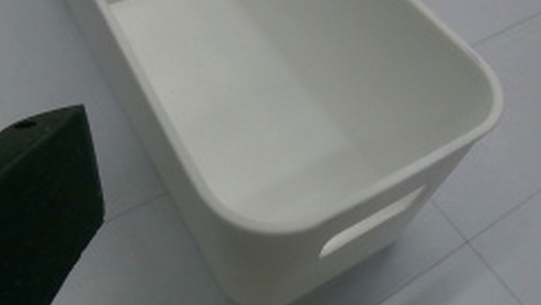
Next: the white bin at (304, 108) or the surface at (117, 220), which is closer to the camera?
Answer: The surface at (117, 220)
